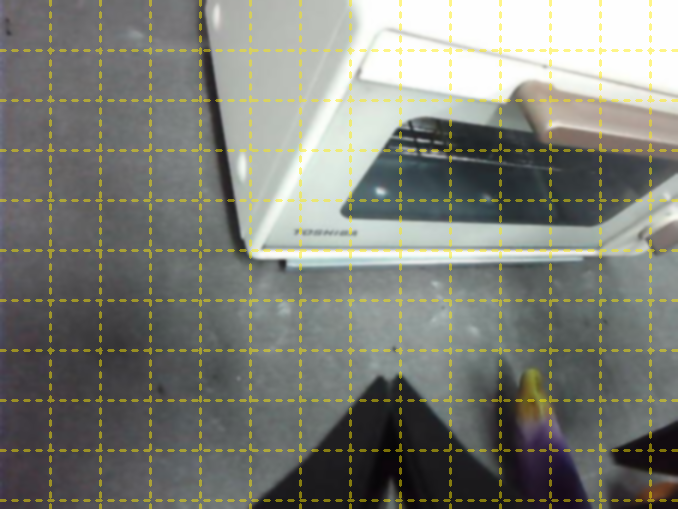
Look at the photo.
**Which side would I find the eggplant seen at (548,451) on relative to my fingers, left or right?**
right

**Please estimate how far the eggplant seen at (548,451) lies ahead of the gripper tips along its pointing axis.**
17.5 cm

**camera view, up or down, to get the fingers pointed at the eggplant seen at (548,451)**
down

